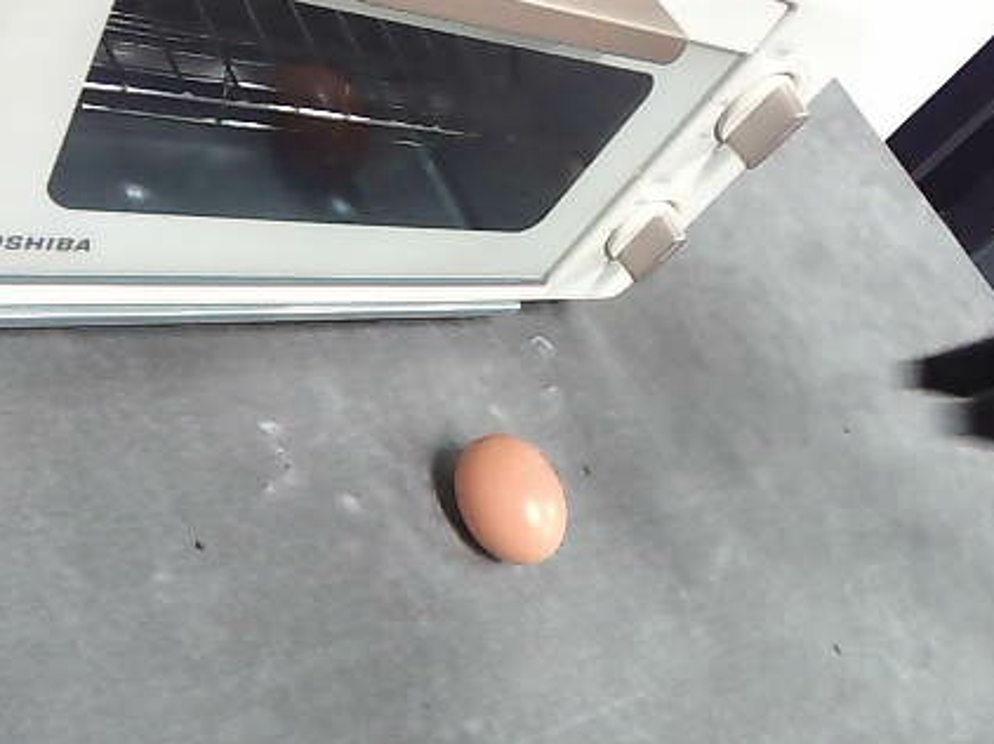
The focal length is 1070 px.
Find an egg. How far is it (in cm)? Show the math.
Pixel: (509, 493)
Edges: (489, 435), (531, 560)
Span in the image = sqrt((531 - 489)^2 + (560 - 435)^2) = 132 px
Real span ≈ 5.7 cm
Depth = focal length * real span / span in the image = 1070 * 5.7 / 132 = 46.2 cm
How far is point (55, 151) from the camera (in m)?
0.32
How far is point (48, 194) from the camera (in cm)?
33.2
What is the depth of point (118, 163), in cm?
33.3
